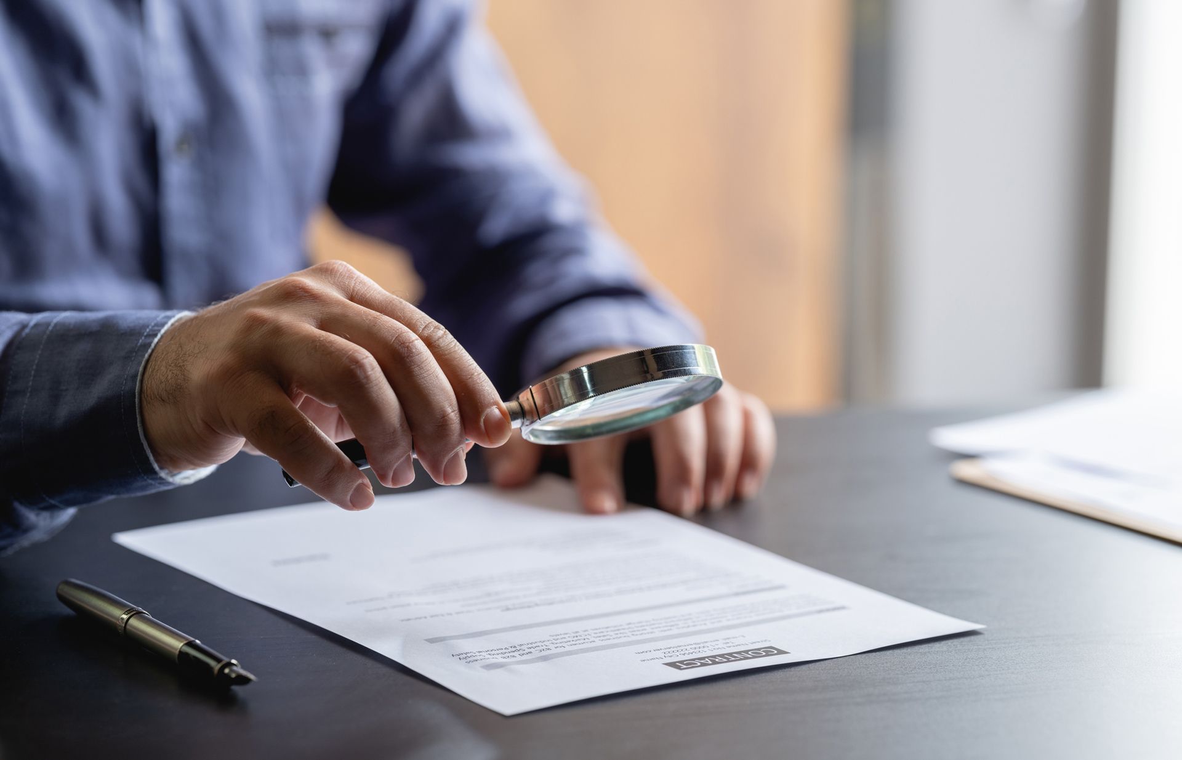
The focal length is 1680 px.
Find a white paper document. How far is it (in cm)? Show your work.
Pixel: (539, 590)
Endpoints: (114, 537), (976, 626)
Size in the image = sqrt((976 - 114)**2 + (626 - 537)**2) = 867 px
Physical size ~ 34.5 cm
Depth = focal length * physical size / size in the image = 1680 * 34.5 / 867 = 66.9 cm
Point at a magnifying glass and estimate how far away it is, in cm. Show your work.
Pixel: (603, 396)
Endpoints: (284, 474), (720, 371)
Size in the image = sqrt((720 - 284)**2 + (474 - 371)**2) = 448 px
Physical size ~ 17.1 cm
Depth = focal length * physical size / size in the image = 1680 * 17.1 / 448 = 64.1 cm
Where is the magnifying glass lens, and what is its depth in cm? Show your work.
Pixel: (620, 410)
Endpoints: (521, 434), (720, 382)
Size in the image = sqrt((720 - 521)**2 + (434 - 382)**2) = 206 px
Physical size ~ 8.5 cm
Depth = focal length * physical size / size in the image = 1680 * 8.5 / 206 = 69.3 cm
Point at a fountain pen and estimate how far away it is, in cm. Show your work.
Pixel: (150, 632)
Endpoints: (58, 585), (250, 682)
Size in the image = sqrt((250 - 58)**2 + (682 - 585)**2) = 215 px
Physical size ~ 7.6 cm
Depth = focal length * physical size / size in the image = 1680 * 7.6 / 215 = 59.4 cm
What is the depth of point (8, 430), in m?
0.664
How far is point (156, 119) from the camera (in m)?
1.042
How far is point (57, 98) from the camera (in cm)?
100.6
